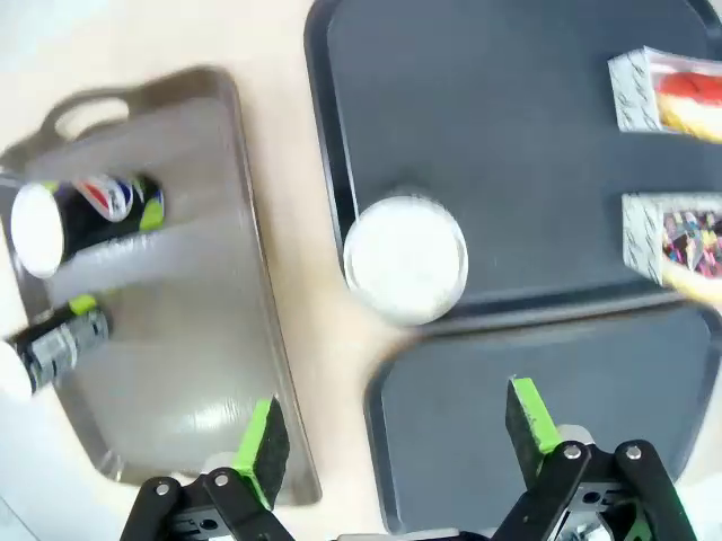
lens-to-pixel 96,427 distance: 37.8 centimeters.
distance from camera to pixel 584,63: 22.9 centimeters.
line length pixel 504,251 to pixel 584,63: 15.3 centimeters.
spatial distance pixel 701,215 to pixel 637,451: 23.3 centimeters.
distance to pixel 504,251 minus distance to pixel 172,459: -9.8 centimeters.
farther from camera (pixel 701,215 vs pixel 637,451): Pixel 701,215.
